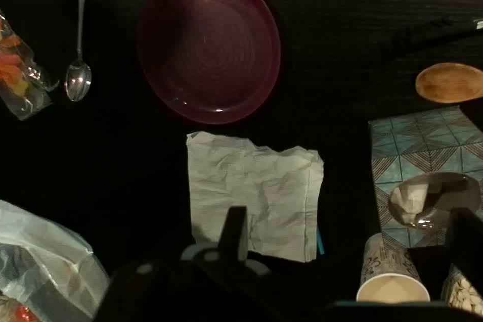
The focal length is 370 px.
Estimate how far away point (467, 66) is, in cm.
43.2
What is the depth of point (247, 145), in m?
0.525
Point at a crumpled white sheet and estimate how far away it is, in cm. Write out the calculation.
Location: (256, 194)
Opposite edges: (189, 187), (317, 206)
Span in pixels = √((317 − 189)² + (206 − 187)²) = 129 px
True span ≈ 19.9 cm
Distance from the camera = focal length × true span ÷ span in pixels = 370 × 19.9 ÷ 129 = 57.1 cm
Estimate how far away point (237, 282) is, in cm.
9.7
